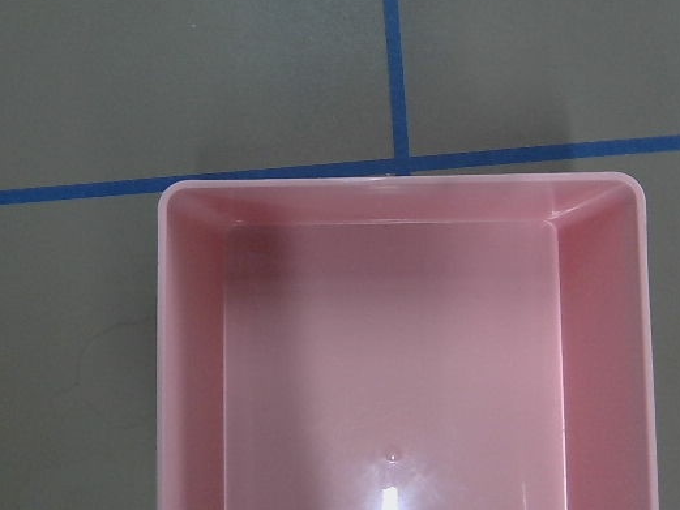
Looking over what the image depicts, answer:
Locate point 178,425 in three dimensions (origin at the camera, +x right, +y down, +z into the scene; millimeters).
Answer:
(-86, 91, 320)

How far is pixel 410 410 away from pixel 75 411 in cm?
22.8

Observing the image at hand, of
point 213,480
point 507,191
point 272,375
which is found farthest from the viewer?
point 272,375

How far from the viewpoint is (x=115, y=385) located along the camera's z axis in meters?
0.409

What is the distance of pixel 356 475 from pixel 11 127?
1.114 feet

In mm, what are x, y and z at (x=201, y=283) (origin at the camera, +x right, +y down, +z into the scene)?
(-83, 17, 363)

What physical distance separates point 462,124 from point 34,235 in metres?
0.305

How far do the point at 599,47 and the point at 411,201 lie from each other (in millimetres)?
186

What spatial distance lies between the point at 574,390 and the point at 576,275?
0.072m

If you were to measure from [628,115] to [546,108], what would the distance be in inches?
2.15

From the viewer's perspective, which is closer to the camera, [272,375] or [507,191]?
[507,191]

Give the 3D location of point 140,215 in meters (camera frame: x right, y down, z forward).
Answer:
(-0.138, -0.027, 0.416)

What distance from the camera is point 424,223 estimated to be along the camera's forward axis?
15.93 inches

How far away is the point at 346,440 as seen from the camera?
1.304 feet

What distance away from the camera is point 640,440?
302 millimetres

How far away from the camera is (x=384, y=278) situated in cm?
40.4

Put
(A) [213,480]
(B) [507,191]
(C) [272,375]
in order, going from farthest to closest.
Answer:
(C) [272,375] > (A) [213,480] > (B) [507,191]

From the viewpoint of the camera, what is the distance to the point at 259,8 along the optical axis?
0.423m

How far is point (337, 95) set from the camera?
0.416 metres

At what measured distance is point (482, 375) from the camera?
1.303ft

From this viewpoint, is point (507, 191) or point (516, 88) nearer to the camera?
point (507, 191)

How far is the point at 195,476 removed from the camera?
34.5 centimetres

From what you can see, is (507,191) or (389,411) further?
(389,411)
